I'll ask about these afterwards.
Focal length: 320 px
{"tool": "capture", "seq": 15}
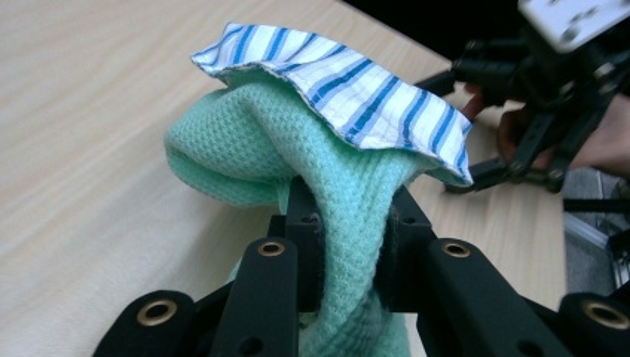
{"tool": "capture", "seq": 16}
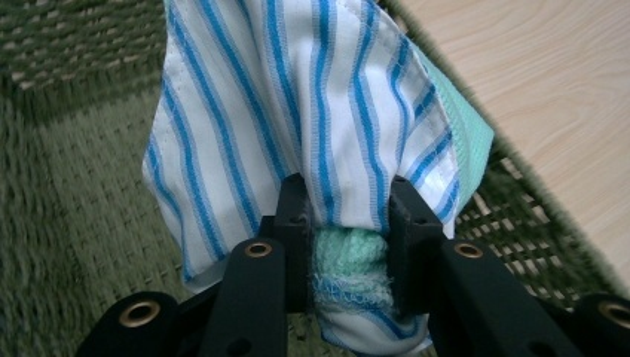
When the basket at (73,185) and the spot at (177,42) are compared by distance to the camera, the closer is the spot at (177,42).
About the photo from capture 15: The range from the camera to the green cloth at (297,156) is 89 millimeters.
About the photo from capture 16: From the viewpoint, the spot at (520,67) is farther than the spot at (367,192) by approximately 255 millimeters.
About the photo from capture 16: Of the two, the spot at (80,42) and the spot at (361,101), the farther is the spot at (80,42).
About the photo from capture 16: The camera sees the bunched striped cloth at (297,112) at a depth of 94 millimeters.
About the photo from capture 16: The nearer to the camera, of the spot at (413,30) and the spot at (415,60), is the spot at (415,60).
